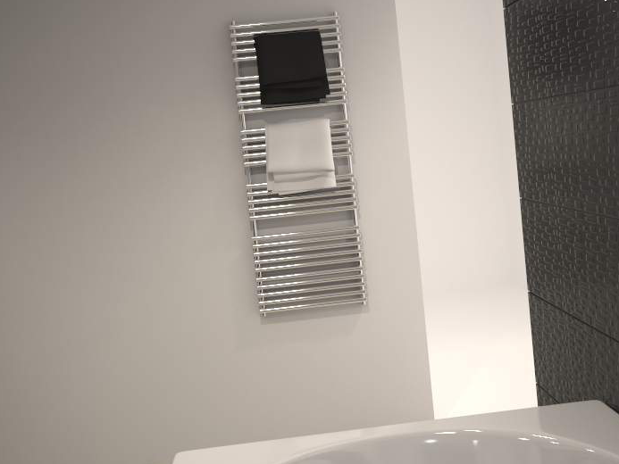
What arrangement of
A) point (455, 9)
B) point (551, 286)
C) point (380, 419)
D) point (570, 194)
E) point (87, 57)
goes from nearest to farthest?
point (570, 194)
point (551, 286)
point (87, 57)
point (380, 419)
point (455, 9)

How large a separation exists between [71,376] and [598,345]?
2395mm

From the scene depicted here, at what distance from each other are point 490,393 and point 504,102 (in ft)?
9.72

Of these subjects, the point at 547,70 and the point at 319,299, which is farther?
the point at 319,299

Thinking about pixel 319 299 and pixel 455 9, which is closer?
pixel 319 299

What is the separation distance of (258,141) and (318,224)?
0.45m

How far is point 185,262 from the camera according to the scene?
3.48 metres

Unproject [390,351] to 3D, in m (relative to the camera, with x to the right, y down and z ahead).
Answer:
(0.36, 0.53, 3.58)

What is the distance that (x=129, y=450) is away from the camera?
3560 millimetres

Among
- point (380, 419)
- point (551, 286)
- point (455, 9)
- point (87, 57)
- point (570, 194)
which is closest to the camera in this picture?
point (570, 194)

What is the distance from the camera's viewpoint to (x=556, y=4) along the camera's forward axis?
73.5 inches

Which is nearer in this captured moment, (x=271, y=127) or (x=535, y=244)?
(x=535, y=244)

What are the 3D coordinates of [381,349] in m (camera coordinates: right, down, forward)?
(0.32, 0.52, 3.57)

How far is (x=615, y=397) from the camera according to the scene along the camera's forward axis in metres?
1.82

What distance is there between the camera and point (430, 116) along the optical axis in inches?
255

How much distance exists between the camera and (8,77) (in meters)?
3.35

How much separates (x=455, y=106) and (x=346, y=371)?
350cm

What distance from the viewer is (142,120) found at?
3.41 meters

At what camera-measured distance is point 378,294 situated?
3.54 meters

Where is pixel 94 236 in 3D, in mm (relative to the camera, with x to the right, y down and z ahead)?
(-930, 20, 3449)

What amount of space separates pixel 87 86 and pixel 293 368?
5.00 feet

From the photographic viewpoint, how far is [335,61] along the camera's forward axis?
135 inches

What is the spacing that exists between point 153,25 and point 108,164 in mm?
629
